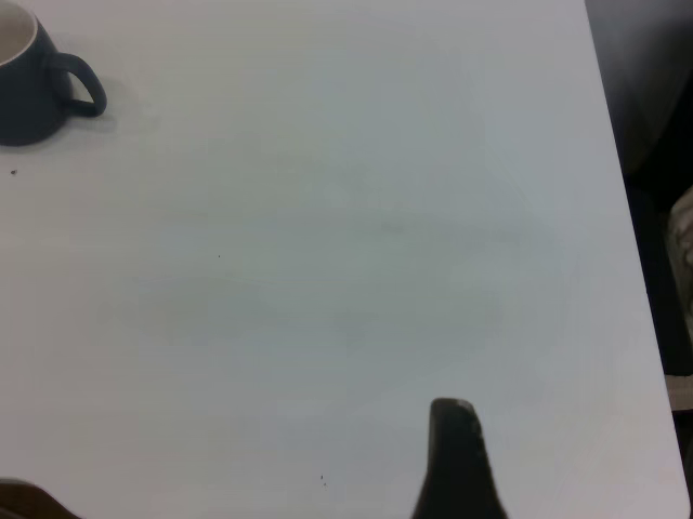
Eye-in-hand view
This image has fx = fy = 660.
The spot at pixel (526, 140) and the spot at pixel (53, 277) differ in depth, and the closer of them is the spot at pixel (53, 277).
Looking through the camera, the spot at pixel (401, 296) is about 51.5 centimetres away.
Subtracting the depth of the spot at pixel (676, 451) from that of the spot at pixel (271, 161) gives 9.7 centimetres.
The spot at pixel (53, 277) and the spot at pixel (198, 332) sit about 12.0 centimetres from each other.
The estimated depth of the spot at pixel (649, 483) from the camera is 45.9 centimetres.
The estimated depth of the spot at pixel (198, 332) from the camera is 48.9 centimetres.
